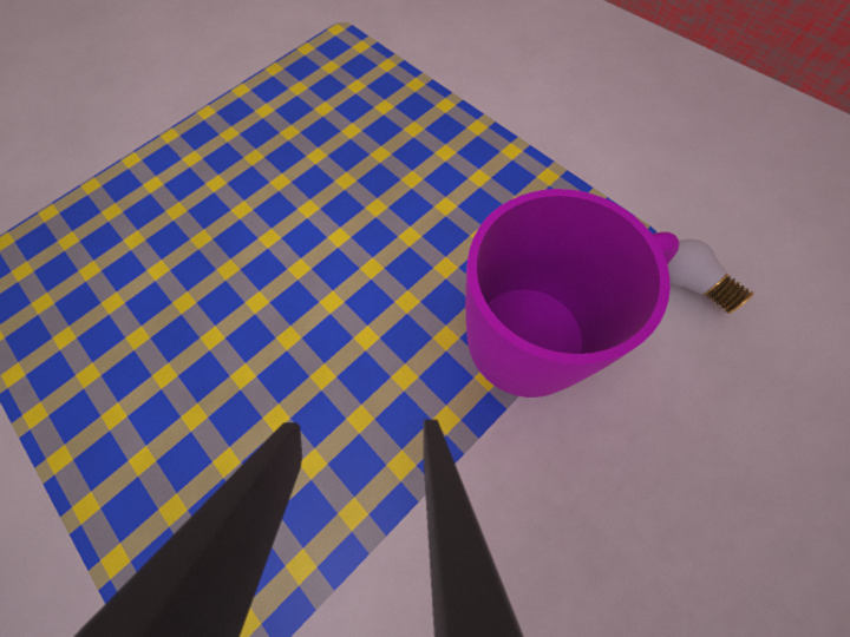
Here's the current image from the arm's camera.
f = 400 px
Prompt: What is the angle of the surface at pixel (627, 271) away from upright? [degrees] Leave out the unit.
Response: 1

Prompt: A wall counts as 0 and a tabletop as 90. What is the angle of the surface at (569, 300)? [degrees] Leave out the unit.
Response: 6

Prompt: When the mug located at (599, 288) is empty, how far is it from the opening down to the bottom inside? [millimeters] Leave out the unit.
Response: 81

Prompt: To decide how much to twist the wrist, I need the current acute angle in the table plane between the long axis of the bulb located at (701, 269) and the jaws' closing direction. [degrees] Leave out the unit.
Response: 51

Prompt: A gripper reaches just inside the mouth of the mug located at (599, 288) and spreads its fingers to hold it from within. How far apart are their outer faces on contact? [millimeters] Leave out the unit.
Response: 70

